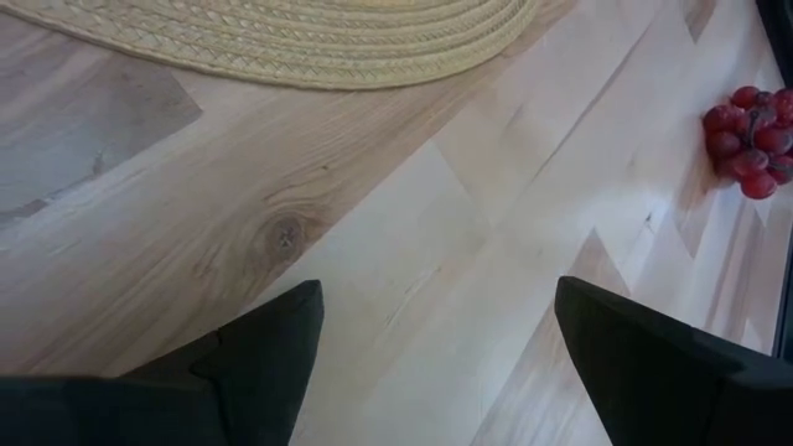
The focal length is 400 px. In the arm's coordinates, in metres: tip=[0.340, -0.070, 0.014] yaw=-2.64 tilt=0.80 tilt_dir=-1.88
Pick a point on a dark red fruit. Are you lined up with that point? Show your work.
Dark red fruit: pixel (758, 186)
Where the gripper would land, going straight down: (397, 296)
Offset right in the image ≈ 0.291 m
Offset up in the image ≈ 0.073 m
Image right, in the arm's axes = (cos(yaw), sin(yaw)) = (cos(-2.64), sin(-2.64)) = (-0.877, -0.481)
Image up, in the arm's axes = (-sin(yaw), cos(yaw)) = (0.481, -0.877)
Move = offset right × image right + offset up × image up = 0.291 × (-0.877, -0.481) + 0.073 × (0.481, -0.877) = (-0.220, -0.204) m
New position = tip + move = (0.340, -0.070) + (-0.220, -0.204) = (0.120, -0.274) m
Distance to move = √((-0.220)² + (-0.204)²) = 0.300 m
Lined up (within 0.02 m)? 0.300 ≥ 0.02, so no
